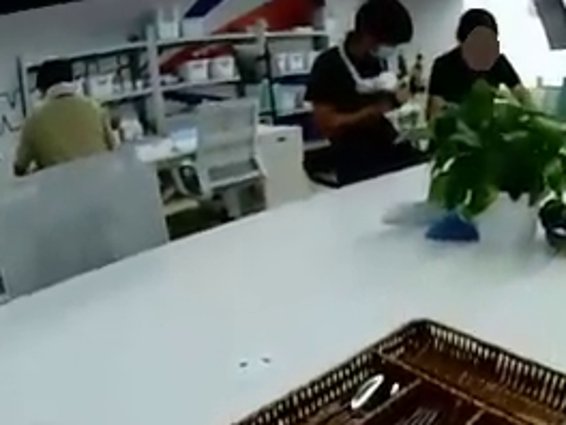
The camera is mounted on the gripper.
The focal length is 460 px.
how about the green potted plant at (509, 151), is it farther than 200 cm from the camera No
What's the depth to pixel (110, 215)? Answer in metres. About 1.112 m
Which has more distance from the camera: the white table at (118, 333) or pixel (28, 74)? Pixel (28, 74)
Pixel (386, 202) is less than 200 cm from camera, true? Yes
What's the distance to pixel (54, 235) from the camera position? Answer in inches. About 40.6 in
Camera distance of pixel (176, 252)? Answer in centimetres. About 106.6 cm
